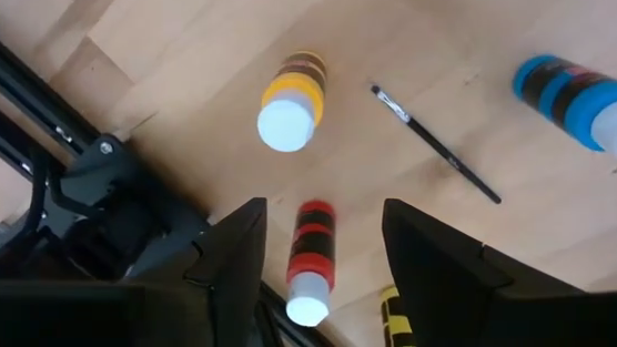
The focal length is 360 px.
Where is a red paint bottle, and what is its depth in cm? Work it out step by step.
Pixel: (311, 247)
Opposite edges: (289, 263), (335, 263)
Size in the image = 335 − 289 = 46 px
Actual size ≈ 3.3 cm
Distance = focal length × actual size ÷ size in the image = 360 × 3.3 ÷ 46 = 25.8 cm
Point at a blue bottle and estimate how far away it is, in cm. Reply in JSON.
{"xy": [588, 102], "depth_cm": 17.5}
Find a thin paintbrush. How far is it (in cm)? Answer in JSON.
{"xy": [437, 148], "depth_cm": 26.7}
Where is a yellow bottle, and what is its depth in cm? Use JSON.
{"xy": [290, 113], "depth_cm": 16.8}
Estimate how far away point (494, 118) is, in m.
0.256
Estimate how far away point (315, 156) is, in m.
0.287
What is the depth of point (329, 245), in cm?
26.3
